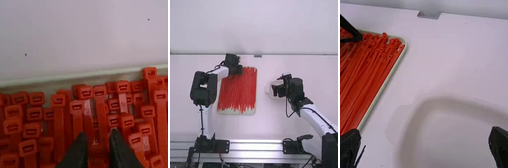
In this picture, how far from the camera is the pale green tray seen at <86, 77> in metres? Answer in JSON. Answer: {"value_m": 0.115}
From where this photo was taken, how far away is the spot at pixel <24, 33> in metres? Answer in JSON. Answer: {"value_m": 0.123}
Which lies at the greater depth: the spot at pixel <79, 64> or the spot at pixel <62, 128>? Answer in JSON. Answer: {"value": "spot at pixel <79, 64>"}
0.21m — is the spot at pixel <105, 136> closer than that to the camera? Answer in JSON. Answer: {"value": true}
